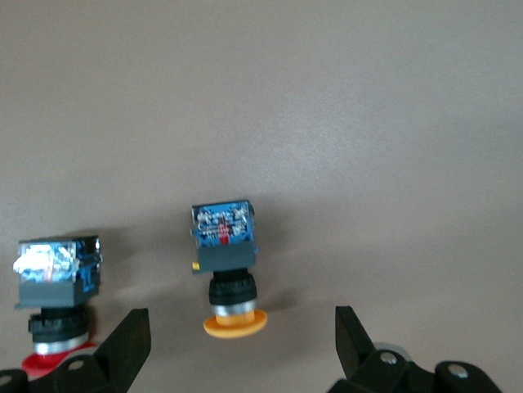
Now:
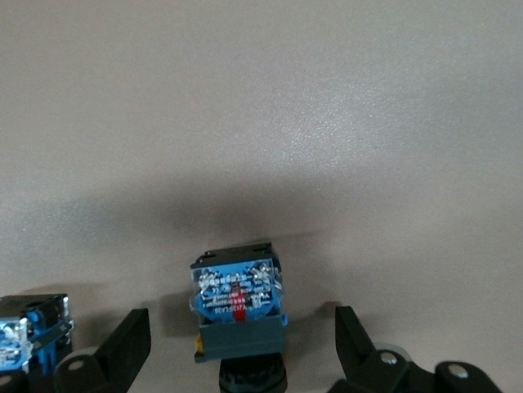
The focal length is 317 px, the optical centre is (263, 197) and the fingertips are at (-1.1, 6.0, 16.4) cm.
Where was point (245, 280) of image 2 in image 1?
[229, 216]
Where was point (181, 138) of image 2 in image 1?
[187, 125]
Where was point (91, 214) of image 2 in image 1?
[119, 178]
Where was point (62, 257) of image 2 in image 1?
[96, 208]
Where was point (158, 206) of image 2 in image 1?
[170, 170]
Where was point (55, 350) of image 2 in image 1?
[90, 273]
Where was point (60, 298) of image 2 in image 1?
[94, 238]
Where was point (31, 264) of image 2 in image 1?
[73, 213]
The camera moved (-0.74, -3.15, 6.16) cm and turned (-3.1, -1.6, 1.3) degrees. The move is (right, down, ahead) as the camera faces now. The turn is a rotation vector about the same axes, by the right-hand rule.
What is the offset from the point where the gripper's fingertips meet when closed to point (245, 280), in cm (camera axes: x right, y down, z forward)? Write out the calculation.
Same point in image 1: (229, 216)
Lens distortion: small
Corrected for the turn = (229, 216) rotated by (3.1, 1.6, -1.3) degrees = (238, 199)
Shift in y = 199 - 280 = -81 px
Pixels from centre = 199 - 197 = 2 px
Depth = (focal length * move down - pixels from centre * move ahead) / shift = (317 * (-3.15) - 2 * 6.16) / (-81) = (-998.55 - 12.32) / (-81) = -1010.87 / (-81) = 12.5 cm
Right of the camera = (x - centre x) * depth / focal length = (245 - 263) * 12.5 / 317 = -0.7 cm
Down from the camera = (y - centre y) * depth / focal length = (280 - 197) * 12.5 / 317 = 3.3 cm
Offset = (right, down, depth) - fingertips = (-0.7, 3.3, 12.5) - (-1.1, 6.0, 16.4) = (0.4, -2.7, -3.9) cm
Between the fingers? no
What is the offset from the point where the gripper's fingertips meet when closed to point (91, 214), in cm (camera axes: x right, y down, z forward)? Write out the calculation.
Same point in image 1: (119, 178)
Lens distortion: small
Corrected for the turn = (119, 178) rotated by (3.1, 1.6, -1.3) degrees = (128, 164)
Shift in y = 164 - 214 = -50 px
Pixels from centre = 164 - 197 = -33 px
Depth = (focal length * move down - pixels from centre * move ahead) / shift = (317 * (-3.15) - (-33) * 6.16) / (-50) = (-998.55 - (-203.28)) / (-50) = -795.27 / (-50) = 15.9 cm
Right of the camera = (x - centre x) * depth / focal length = (91 - 263) * 15.9 / 317 = -8.6 cm
Down from the camera = (y - centre y) * depth / focal length = (214 - 197) * 15.9 / 317 = 0.9 cm
Offset = (right, down, depth) - fingertips = (-8.6, 0.9, 15.9) - (-1.1, 6.0, 16.4) = (-7.5, -5.1, -0.5) cm
Between the fingers? no
